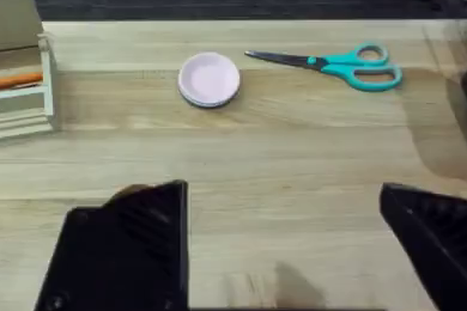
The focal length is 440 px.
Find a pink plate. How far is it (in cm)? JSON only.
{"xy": [208, 74], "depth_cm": 58.6}
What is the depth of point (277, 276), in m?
0.479
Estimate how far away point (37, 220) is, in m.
0.505
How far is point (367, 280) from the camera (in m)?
0.479
